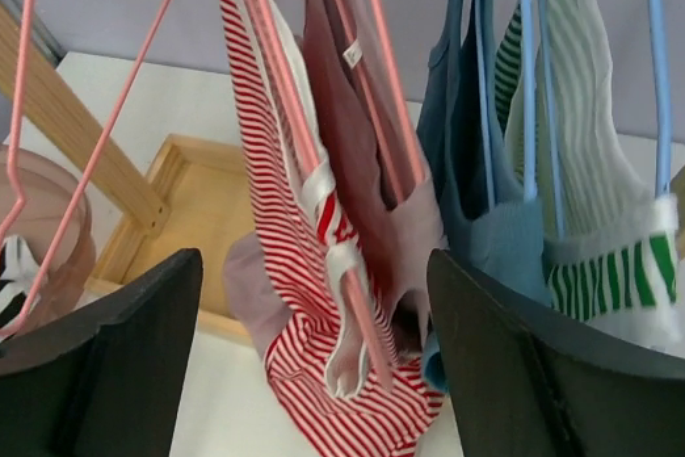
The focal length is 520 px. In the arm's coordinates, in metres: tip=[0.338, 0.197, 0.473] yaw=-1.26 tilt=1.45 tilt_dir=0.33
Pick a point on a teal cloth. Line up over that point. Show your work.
Teal cloth: pixel (499, 239)
Where the gripper would land: (376, 446)
Gap right in the picture ~ 0.063 m
Gap up in the picture ~ 0.023 m
Picture right, in the arm's axes = (cos(yaw), sin(yaw)) = (cos(-1.26), sin(-1.26)) = (0.306, -0.952)
Picture up, in the arm's axes = (-sin(yaw), cos(yaw)) = (0.952, 0.306)
Move = gap right * picture right + gap up * picture up = 0.063 * (0.306, -0.952) + 0.023 * (0.952, 0.306) = (0.041, -0.053) m
Target = tip + move = (0.338, 0.197) + (0.041, -0.053) = (0.379, 0.144) m
Distance to move = sqrt(0.041**2 + (-0.053)**2) = 0.067 m
Lined up before moving (within 0.02 m)? 0.067 >= 0.02, so no
